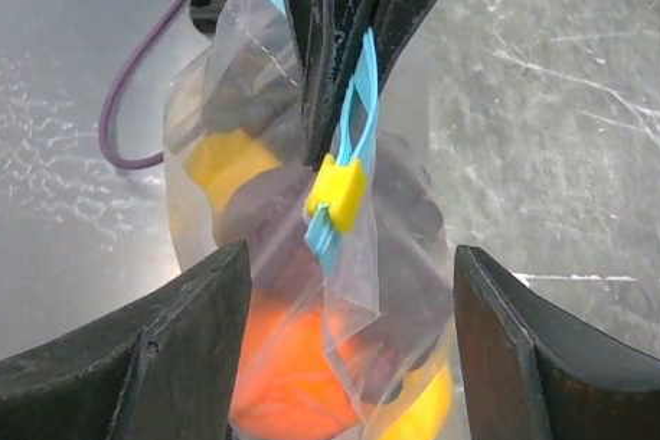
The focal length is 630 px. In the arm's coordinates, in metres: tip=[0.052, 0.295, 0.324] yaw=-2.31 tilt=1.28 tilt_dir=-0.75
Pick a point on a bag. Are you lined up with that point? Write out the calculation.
Bag: at (346, 419)
Where the gripper would land, going straight down: (353, 260)
Error right in the image ~ -0.006 m
Error up in the image ~ -0.029 m
Image right, in the arm's axes = (cos(yaw), sin(yaw)) = (cos(-2.31), sin(-2.31)) = (-0.674, -0.739)
Image up, in the arm's axes = (-sin(yaw), cos(yaw)) = (0.739, -0.674)
Move = error right * image right + error up * image up = -0.006 * (-0.674, -0.739) + (-0.029) * (0.739, -0.674) = (-0.017, 0.024) m
New position = tip + move = (0.052, 0.295) + (-0.017, 0.024) = (0.035, 0.319) m
Distance to move = sqrt((-0.017)**2 + 0.024**2) = 0.029 m
Lined up (within 0.02 m)? 0.029 >= 0.02, so no
